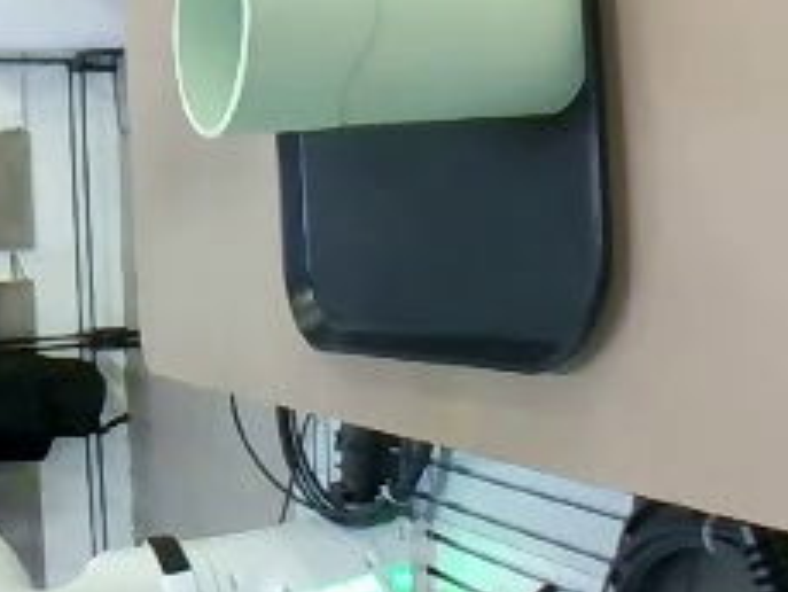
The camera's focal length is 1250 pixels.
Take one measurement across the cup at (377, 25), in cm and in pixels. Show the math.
Real span ~ 16.9 cm
Edges: (177, 25), (583, 25)
Span in pixels = 583 - 177 = 406 px
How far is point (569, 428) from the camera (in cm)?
54.1
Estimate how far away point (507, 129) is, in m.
0.563
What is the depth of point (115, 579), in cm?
97.3
